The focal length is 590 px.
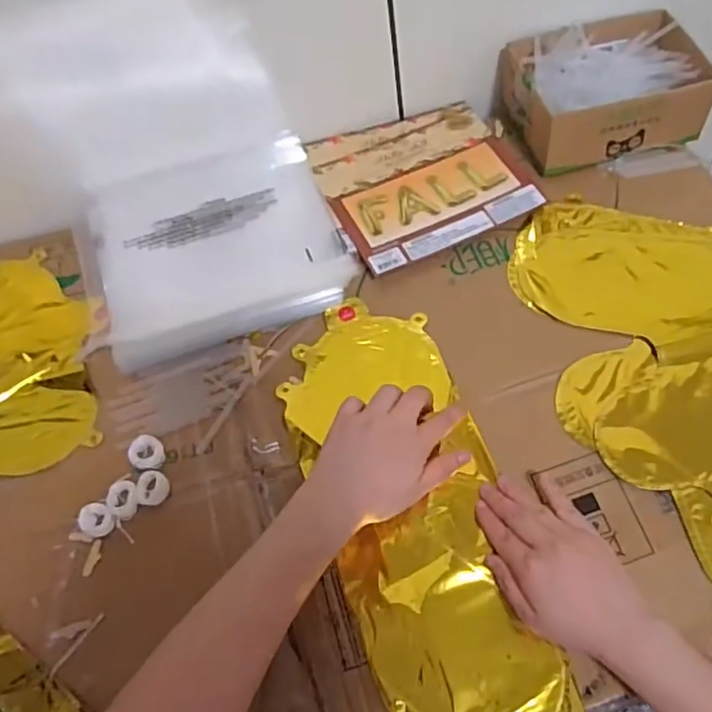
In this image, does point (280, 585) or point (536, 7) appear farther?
point (536, 7)

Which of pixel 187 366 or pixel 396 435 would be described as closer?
pixel 396 435

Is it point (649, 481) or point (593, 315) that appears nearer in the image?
point (649, 481)

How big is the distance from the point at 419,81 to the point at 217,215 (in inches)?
10.41

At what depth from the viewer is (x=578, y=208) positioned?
58.5 centimetres

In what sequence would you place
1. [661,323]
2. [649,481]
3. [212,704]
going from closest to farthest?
[212,704] → [649,481] → [661,323]

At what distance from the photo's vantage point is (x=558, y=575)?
1.216 feet

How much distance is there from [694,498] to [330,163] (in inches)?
19.03

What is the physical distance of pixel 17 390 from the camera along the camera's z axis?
1.864 ft

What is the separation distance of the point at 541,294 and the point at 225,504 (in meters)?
0.334

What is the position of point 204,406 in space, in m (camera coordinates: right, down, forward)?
(-0.122, 0.046, 0.531)

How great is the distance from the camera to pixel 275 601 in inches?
14.08

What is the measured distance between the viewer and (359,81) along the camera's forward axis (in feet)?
2.198

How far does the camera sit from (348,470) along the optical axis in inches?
16.54

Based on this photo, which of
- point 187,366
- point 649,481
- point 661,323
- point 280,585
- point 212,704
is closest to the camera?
point 212,704

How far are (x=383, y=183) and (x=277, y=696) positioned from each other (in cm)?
48.2

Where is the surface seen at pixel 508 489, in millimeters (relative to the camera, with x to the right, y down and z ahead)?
(122, 105, 439)

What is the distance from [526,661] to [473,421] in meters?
0.190

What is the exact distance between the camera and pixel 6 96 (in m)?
0.568

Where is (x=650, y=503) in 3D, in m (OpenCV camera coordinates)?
(0.235, 0.117, 0.427)

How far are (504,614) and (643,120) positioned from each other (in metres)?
0.491

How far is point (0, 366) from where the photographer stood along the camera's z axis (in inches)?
22.85

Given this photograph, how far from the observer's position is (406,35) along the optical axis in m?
0.642
